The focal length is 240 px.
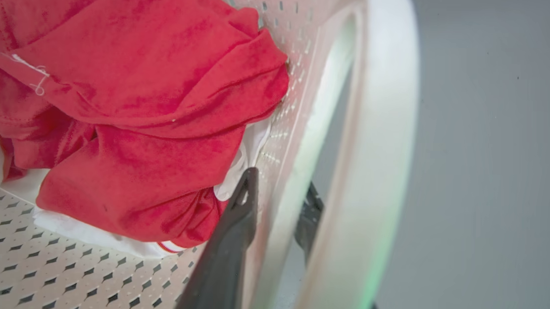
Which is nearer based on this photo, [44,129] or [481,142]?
[44,129]

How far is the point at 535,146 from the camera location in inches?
18.81

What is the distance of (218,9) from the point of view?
195mm

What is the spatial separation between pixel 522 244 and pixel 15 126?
28.27 inches

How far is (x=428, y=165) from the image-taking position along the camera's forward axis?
44.7 centimetres

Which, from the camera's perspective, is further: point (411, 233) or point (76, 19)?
point (411, 233)

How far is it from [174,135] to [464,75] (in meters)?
0.54

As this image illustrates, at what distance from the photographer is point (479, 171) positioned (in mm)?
457

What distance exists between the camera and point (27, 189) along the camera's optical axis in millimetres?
198

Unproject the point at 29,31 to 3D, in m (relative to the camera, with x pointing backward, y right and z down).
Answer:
(-0.166, -0.176, -0.088)

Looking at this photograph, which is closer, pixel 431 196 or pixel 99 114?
pixel 99 114

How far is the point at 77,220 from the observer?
0.636ft

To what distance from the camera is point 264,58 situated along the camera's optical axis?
0.20m

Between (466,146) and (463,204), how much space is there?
108 millimetres

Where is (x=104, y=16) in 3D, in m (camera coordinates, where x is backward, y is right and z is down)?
(-0.177, -0.126, -0.102)

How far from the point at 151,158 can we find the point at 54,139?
0.08m

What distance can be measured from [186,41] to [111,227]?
15.6 cm

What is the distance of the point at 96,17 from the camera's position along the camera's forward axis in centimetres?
17.6

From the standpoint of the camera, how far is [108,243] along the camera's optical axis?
0.20m

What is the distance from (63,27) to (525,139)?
718 millimetres

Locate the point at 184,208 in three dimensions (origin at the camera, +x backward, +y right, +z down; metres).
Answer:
(-0.194, -0.072, 0.043)
